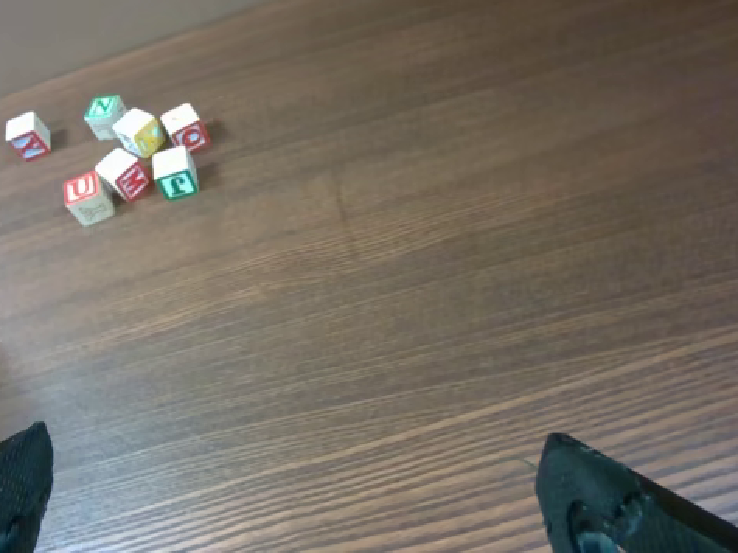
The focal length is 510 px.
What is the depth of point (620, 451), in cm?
27.2
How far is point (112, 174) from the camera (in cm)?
42.8
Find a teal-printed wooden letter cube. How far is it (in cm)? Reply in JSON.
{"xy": [173, 165], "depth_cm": 42.0}
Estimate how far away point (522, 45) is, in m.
0.455
